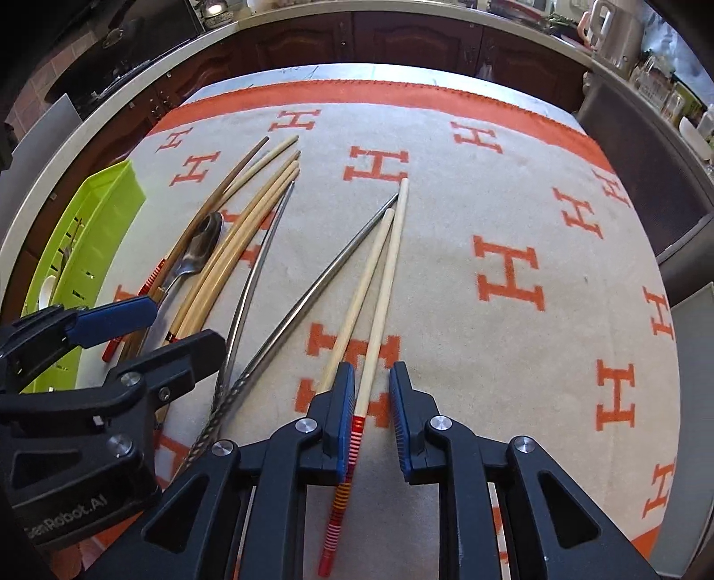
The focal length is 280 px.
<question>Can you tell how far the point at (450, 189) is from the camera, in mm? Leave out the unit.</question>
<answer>177</answer>
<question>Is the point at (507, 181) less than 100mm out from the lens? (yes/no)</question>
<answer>no</answer>
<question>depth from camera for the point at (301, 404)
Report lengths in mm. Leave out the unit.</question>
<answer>125</answer>
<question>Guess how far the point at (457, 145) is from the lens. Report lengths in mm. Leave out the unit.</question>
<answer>199</answer>
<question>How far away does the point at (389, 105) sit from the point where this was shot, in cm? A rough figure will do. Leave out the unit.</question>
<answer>23</answer>
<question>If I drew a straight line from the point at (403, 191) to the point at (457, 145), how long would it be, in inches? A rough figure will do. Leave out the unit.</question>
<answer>3</answer>
